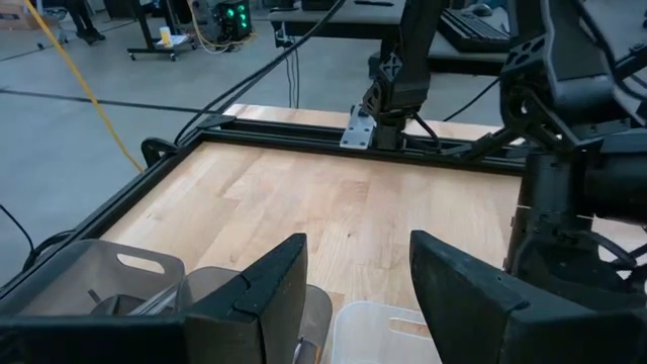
Operator: From the camera's viewpoint, is the point at 602,104 closer in than the point at 242,18?
Robot: yes
Operator: please estimate depth for the point at 69,33
Robot: about 488.9cm
Operator: distance camera the point at 449,291
Robot: about 7.8cm
